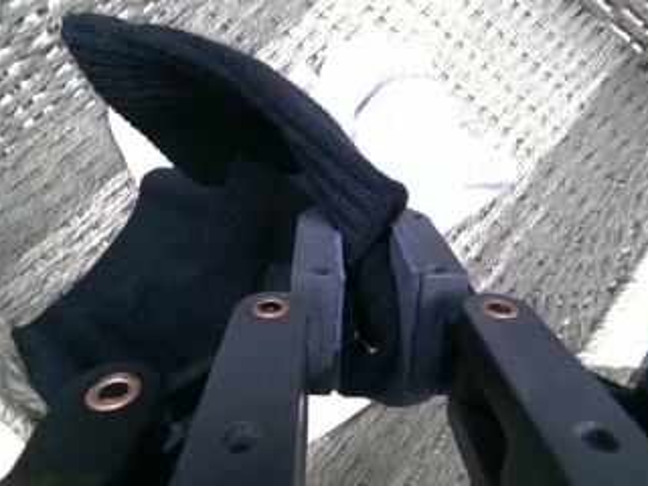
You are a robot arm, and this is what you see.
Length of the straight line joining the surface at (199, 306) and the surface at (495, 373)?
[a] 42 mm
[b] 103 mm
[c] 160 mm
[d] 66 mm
c
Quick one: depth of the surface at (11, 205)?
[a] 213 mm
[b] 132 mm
a
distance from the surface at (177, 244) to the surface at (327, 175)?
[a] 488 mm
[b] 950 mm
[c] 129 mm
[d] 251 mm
c
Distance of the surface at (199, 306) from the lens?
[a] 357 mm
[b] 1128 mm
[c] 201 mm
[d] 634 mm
c
